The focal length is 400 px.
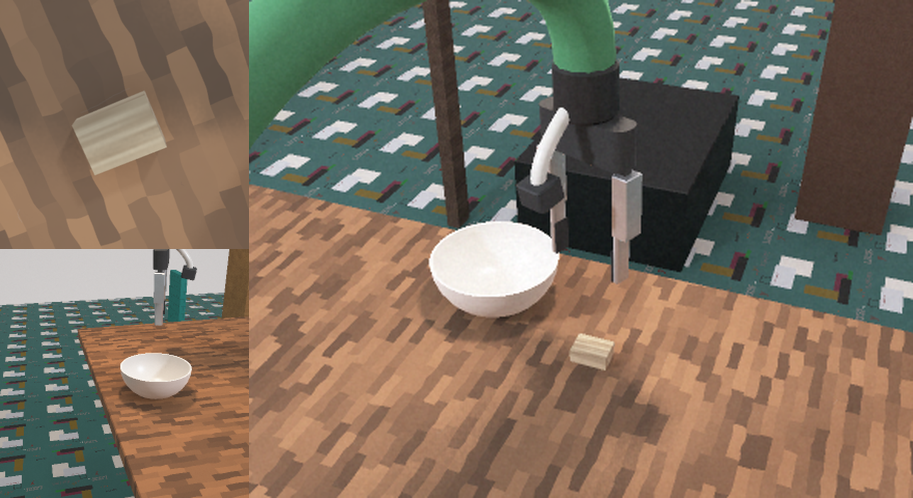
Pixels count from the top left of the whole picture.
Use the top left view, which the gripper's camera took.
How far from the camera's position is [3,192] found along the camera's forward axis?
236 millimetres

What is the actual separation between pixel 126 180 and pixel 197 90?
0.065m

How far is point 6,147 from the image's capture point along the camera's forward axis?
22.9cm

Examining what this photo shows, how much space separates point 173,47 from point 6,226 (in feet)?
0.473

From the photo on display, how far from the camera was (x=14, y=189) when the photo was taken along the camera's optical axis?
23.5 cm

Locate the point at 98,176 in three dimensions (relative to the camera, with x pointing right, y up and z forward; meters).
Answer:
(-0.015, -0.030, 0.231)

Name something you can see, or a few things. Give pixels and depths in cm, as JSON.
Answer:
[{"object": "block", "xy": [119, 132], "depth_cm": 20.8}]

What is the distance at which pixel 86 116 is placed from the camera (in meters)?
0.215

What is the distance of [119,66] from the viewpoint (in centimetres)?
21.6

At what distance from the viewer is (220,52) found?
211mm

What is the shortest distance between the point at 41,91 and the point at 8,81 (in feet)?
0.063

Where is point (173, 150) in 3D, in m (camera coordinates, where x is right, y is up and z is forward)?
(0.027, -0.015, 0.225)

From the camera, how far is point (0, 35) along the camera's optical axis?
8.45 inches

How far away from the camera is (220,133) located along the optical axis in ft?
0.728
